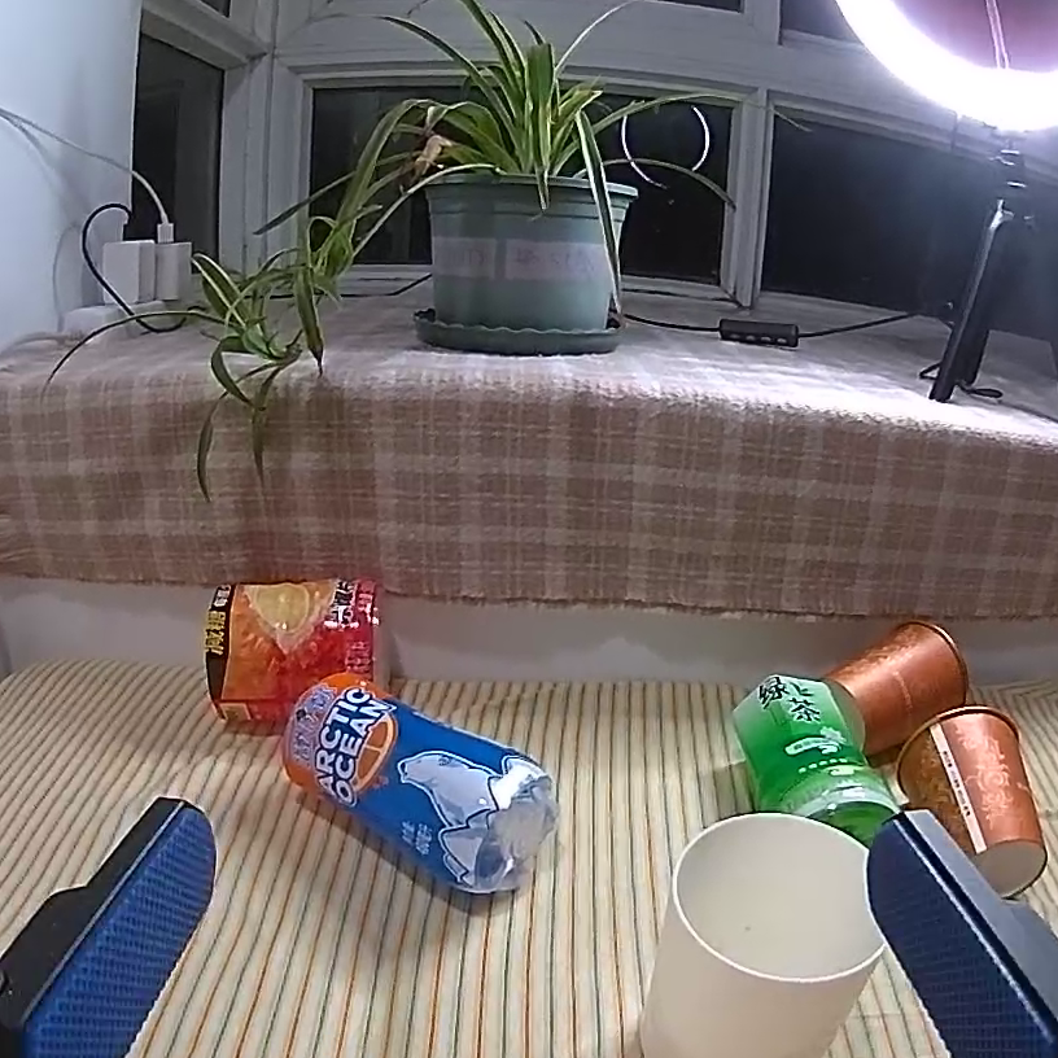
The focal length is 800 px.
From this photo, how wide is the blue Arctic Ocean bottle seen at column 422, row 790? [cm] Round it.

6

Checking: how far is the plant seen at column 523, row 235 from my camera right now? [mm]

490

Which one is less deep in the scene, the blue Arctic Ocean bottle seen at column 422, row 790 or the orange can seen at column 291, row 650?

blue Arctic Ocean bottle

